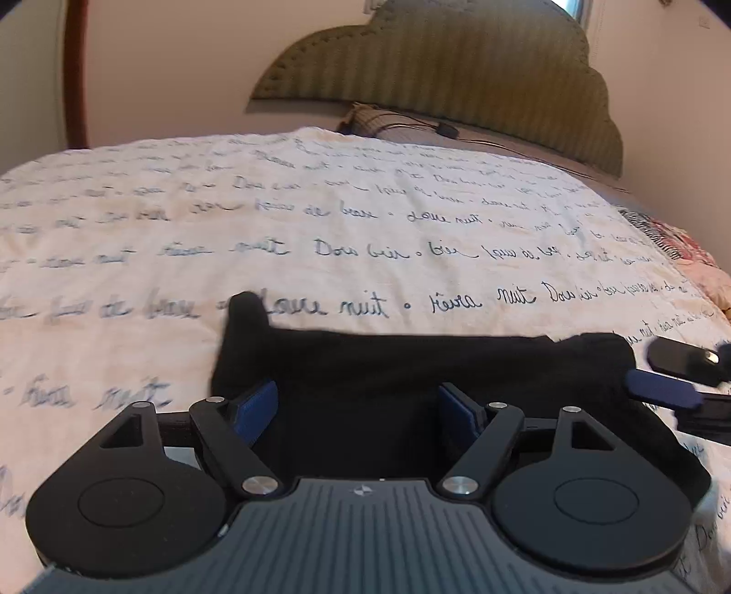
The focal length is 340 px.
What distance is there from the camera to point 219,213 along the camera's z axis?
0.947 feet

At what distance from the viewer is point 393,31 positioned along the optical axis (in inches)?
38.27

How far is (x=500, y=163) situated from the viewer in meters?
0.622

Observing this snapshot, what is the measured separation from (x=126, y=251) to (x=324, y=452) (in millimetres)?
224

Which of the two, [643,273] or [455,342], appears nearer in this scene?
[455,342]

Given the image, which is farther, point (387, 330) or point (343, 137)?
point (343, 137)

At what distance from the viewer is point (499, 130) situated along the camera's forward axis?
134.7 cm

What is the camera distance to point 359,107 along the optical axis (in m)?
1.119

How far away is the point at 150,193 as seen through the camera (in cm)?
30.3

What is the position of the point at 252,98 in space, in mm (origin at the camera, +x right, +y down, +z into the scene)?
(-410, -798, 1084)

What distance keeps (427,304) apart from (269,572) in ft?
0.709

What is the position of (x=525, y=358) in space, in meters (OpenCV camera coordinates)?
(0.097, 0.030, 0.183)

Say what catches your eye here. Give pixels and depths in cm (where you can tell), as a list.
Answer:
- white bedspread (319,238): 28.5 cm
- patterned pink cloth (685,255)
- black pants (411,365): 17.3 cm
- green padded headboard (457,68): 111.2 cm

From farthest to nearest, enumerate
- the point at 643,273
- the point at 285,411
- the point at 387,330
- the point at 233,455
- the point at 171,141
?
the point at 171,141 → the point at 643,273 → the point at 387,330 → the point at 285,411 → the point at 233,455

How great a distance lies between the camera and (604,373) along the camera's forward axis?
0.176 meters

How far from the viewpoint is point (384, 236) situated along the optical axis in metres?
0.306

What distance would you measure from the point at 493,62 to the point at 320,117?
2.601 ft

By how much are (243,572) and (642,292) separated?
19.41 inches
